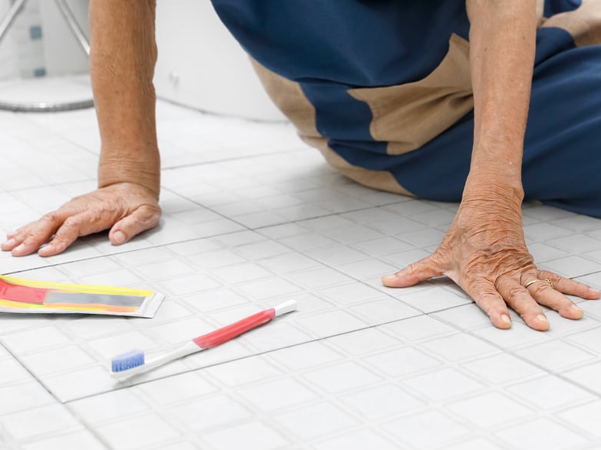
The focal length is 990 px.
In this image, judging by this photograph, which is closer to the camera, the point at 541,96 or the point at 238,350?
the point at 238,350

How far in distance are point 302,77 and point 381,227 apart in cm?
25

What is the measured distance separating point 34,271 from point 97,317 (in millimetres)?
194

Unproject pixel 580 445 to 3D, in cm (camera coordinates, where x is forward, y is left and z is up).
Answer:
(78, -22, -17)

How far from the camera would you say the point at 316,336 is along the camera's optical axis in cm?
100

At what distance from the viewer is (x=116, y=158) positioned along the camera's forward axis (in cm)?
140

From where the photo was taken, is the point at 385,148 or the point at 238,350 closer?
the point at 238,350

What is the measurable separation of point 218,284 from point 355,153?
1.66 feet

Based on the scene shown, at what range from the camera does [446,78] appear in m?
1.43

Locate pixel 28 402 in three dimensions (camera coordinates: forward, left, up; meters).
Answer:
(0.88, 0.24, -0.15)

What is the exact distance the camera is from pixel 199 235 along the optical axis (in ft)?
4.46

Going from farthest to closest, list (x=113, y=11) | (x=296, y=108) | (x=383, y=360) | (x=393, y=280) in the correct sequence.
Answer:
(x=296, y=108)
(x=113, y=11)
(x=393, y=280)
(x=383, y=360)

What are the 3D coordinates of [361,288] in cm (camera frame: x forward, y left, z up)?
(114, -7, -7)

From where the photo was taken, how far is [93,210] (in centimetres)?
132

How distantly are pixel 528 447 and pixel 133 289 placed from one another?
499 mm

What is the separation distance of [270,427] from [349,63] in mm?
670

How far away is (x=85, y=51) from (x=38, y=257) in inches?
48.4

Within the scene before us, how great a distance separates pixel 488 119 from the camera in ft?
3.70

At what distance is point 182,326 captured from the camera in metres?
1.03

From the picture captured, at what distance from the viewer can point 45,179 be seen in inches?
66.6

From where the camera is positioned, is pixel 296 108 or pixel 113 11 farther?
pixel 296 108

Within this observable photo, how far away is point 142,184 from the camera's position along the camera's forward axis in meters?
1.41

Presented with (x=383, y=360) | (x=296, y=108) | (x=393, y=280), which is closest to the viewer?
(x=383, y=360)
